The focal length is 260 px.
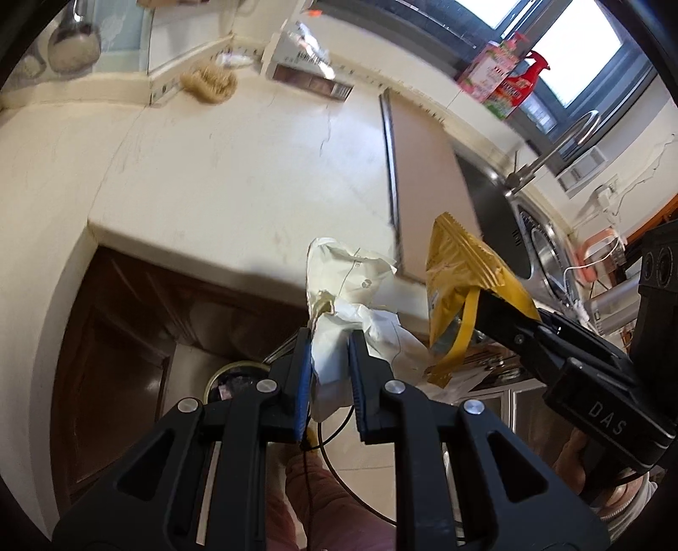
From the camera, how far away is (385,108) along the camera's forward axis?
48.9 cm

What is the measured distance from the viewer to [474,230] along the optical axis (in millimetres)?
410

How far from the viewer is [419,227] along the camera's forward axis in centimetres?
34.1

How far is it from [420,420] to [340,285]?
9.6cm

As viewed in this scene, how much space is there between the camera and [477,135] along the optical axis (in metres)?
0.658

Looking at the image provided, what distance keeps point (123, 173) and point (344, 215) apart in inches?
10.74

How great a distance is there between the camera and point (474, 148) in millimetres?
696

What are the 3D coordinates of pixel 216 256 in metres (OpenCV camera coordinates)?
(-0.106, -0.013, 0.222)

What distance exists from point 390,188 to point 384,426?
347mm

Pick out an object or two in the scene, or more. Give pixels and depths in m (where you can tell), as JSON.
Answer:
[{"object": "crumpled white paper wrapper", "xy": [347, 280], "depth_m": 0.151}, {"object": "yellow snack bag", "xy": [457, 271]}, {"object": "cream counter", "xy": [220, 178], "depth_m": 0.258}, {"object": "round trash bin", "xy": [224, 375], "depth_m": 0.708}]

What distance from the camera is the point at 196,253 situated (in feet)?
0.708

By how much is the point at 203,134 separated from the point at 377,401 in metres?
0.345

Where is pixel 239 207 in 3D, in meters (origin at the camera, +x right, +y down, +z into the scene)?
(-0.097, -0.065, 0.253)

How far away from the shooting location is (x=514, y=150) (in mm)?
678

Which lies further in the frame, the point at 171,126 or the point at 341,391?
the point at 171,126

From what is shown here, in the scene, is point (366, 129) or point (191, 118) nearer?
point (191, 118)

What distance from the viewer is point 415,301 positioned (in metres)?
0.286
